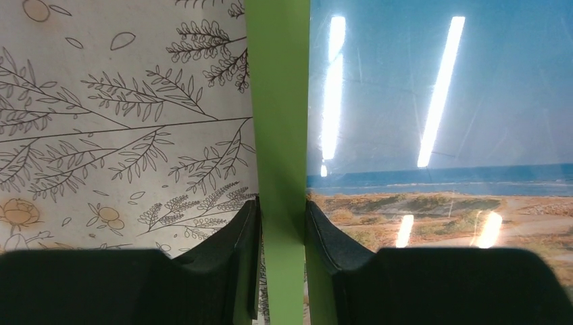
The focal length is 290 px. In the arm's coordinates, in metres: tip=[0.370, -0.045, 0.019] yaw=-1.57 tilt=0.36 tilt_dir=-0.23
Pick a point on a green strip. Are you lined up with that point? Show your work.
Green strip: pixel (277, 18)
Spot straight below the gripper: (283, 202)
Gap right in the picture ≈ -0.003 m
Gap up in the picture ≈ 0.086 m
Picture right, in the arm's axes = (cos(yaw), sin(yaw)) = (cos(-1.57), sin(-1.57)) = (0.001, -1.000)
Picture up, in the arm's axes = (-sin(yaw), cos(yaw)) = (1.000, 0.001)
Move = gap right * picture right + gap up * picture up = -0.003 * (0.001, -1.000) + 0.086 * (1.000, 0.001) = (0.086, 0.003) m
New position = tip + move = (0.370, -0.045) + (0.086, 0.003) = (0.456, -0.042) m
Distance to move = sqrt(0.086^2 + 0.003^2) = 0.086 m
Lined up (within 0.02 m)? 0.086 >= 0.02, so no
